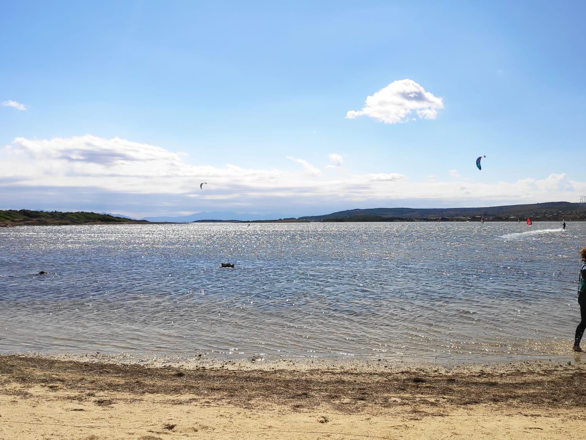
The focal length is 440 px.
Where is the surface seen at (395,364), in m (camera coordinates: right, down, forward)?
(2.49, 3.52, 10.53)

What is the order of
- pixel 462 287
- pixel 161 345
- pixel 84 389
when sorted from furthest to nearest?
pixel 462 287, pixel 161 345, pixel 84 389

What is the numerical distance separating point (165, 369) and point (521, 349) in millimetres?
9281

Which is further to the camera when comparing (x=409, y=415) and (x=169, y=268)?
(x=169, y=268)

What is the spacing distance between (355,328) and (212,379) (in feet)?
20.8

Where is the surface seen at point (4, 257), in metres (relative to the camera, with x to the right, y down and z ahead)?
(-29.83, 3.93, 45.73)

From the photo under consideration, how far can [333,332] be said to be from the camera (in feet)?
45.6

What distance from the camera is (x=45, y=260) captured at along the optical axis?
1734 inches

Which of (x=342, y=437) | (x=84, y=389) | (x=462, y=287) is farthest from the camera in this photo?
(x=462, y=287)

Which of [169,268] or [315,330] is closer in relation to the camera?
[315,330]

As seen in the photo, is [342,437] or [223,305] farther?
[223,305]

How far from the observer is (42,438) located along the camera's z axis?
6052 mm

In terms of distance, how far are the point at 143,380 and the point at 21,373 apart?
2755 mm

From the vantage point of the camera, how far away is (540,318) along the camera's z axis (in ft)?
50.4

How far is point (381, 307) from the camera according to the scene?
1780 centimetres

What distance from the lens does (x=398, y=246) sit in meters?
64.3

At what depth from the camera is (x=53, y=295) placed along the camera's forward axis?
21952 millimetres

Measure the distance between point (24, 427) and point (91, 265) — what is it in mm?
35044

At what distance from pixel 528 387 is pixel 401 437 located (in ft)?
12.8

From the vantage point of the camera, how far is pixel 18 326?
15106 mm

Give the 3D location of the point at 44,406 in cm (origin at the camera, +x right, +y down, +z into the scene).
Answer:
(-420, 315, 746)

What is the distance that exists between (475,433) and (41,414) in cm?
664

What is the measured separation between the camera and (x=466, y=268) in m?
33.4
